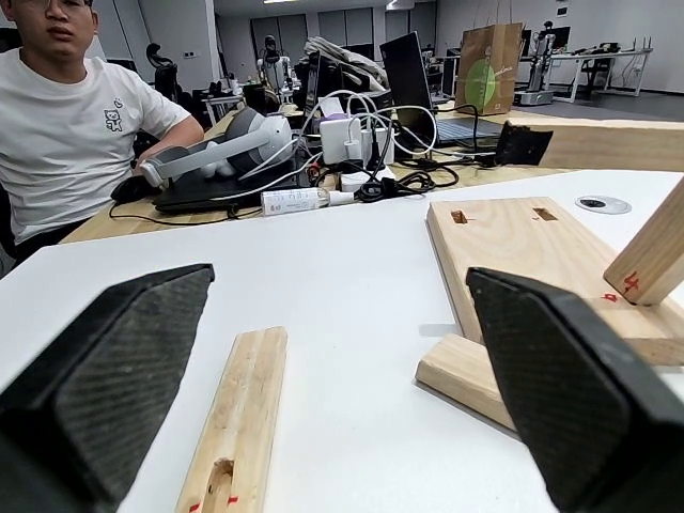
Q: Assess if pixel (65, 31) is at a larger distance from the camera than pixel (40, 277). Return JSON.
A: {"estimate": true}
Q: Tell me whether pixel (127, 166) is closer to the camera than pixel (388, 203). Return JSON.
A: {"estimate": false}
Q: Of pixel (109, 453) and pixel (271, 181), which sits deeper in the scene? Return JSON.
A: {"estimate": "pixel (271, 181)"}
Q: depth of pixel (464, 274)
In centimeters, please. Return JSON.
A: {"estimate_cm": 26.8}
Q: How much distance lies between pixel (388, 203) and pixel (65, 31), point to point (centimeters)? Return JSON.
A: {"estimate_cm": 91.7}
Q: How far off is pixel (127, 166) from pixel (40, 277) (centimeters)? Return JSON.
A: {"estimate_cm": 87.2}
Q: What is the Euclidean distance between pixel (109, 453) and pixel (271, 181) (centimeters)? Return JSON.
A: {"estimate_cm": 55.8}
